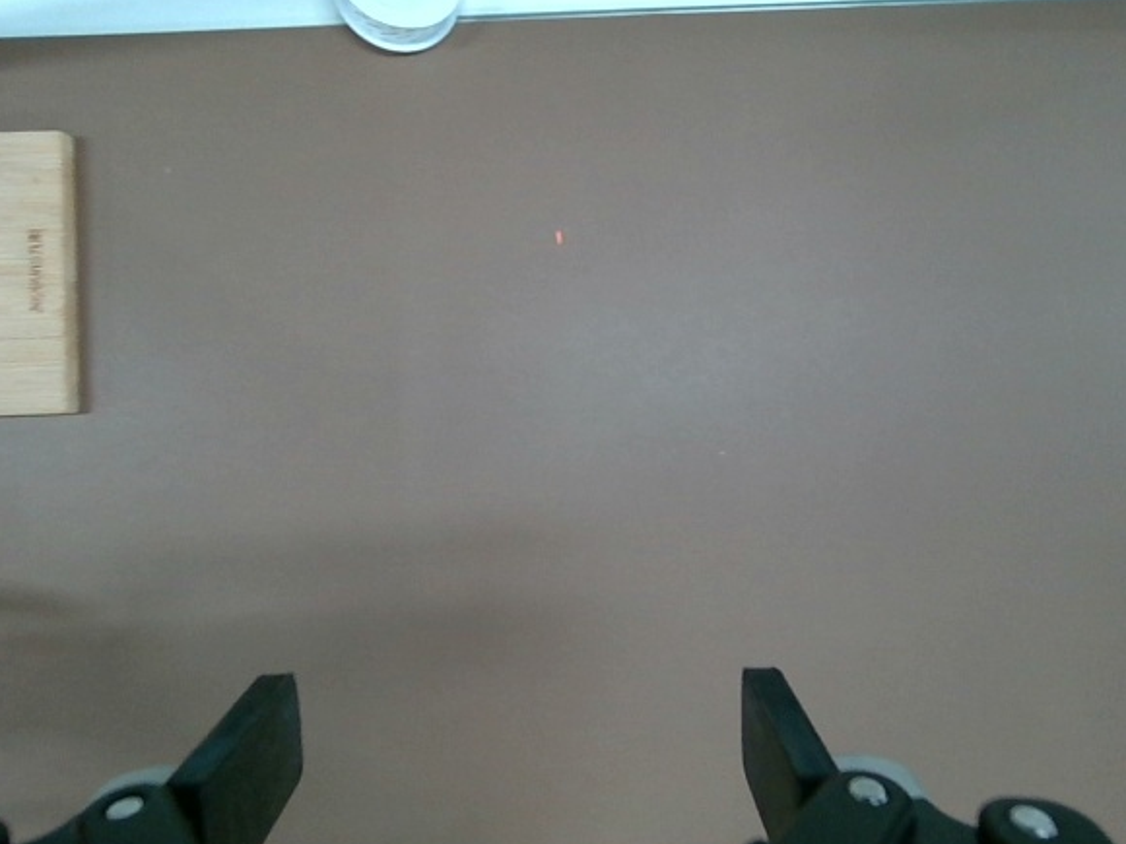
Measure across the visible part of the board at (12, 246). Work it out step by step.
Physical size ≈ 23.7 cm
Opposite edges: (12, 132), (12, 414)
Apparent size = 414 − 132 = 282 px
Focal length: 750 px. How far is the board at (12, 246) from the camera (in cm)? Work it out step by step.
Depth = focal length × physical size / apparent size = 750 × 23.7 / 282 = 63.0 cm
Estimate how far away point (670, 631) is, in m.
0.639
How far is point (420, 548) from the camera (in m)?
0.639
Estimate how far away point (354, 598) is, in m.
0.637
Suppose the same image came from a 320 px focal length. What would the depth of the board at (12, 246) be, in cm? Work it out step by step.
Depth = focal length × physical size / apparent size = 320 × 23.7 / 282 = 26.9 cm
